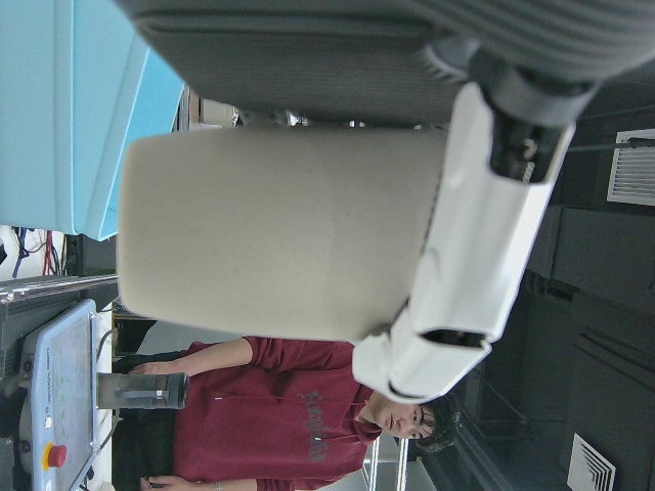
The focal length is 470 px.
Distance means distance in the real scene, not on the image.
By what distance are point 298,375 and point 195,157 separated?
4.643ft

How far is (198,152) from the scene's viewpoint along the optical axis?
4.20 inches

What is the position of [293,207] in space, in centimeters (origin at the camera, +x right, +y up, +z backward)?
(-0.8, 0.8, -10.1)

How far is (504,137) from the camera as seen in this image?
0.071 metres

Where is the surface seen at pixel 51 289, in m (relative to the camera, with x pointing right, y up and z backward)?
(-0.364, -0.060, -0.619)

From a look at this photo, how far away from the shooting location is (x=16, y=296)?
53.3 centimetres

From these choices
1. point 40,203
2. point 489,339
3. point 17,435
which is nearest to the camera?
point 489,339

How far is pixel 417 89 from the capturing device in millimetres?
88

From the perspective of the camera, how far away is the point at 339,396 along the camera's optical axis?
1.471 meters

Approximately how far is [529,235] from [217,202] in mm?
63

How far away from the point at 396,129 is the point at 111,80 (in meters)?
0.504

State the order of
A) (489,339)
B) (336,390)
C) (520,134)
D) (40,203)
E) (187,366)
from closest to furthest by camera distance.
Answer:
1. (520,134)
2. (489,339)
3. (40,203)
4. (187,366)
5. (336,390)

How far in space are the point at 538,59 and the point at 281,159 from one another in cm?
5.7

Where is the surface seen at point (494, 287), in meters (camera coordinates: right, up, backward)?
(0.029, -0.008, -0.083)

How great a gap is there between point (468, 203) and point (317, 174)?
37mm

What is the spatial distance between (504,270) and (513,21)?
4.0 centimetres

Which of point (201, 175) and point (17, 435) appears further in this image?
point (17, 435)

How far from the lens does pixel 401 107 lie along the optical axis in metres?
0.096

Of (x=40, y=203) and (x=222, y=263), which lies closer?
(x=222, y=263)

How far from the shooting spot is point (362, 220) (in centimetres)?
10.1

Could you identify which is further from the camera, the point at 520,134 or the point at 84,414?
the point at 84,414

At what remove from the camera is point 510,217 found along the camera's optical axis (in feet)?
0.249

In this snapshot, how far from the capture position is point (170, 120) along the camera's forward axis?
72.9 centimetres
